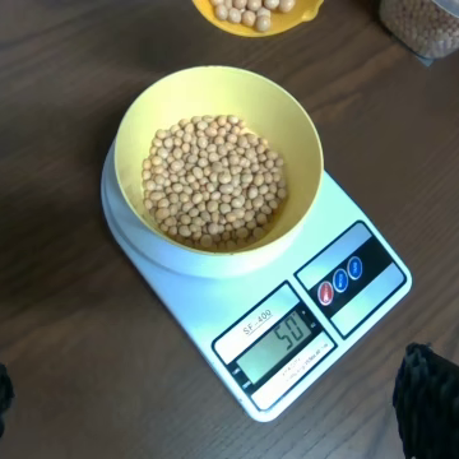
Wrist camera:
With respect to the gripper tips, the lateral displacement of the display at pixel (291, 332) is 0.058 meters right.
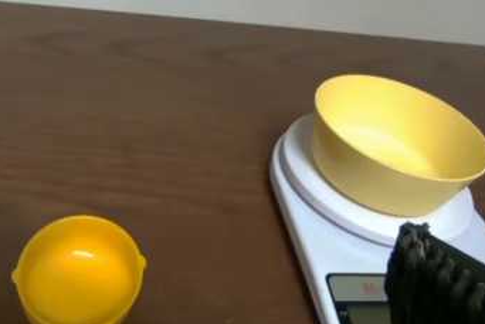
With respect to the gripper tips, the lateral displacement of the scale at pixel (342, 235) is 0.105 meters right.
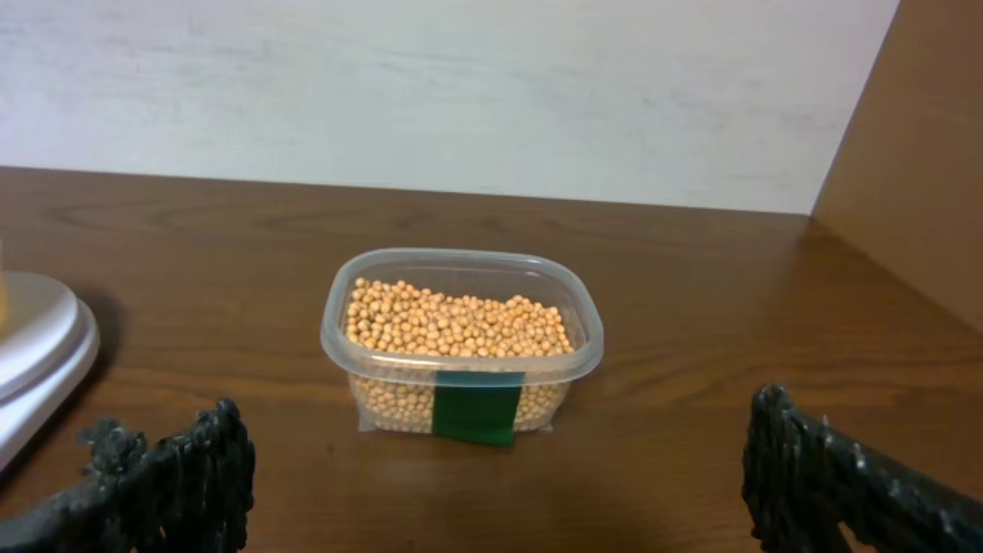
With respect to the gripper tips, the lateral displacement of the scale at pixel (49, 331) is 0.258 meters left.
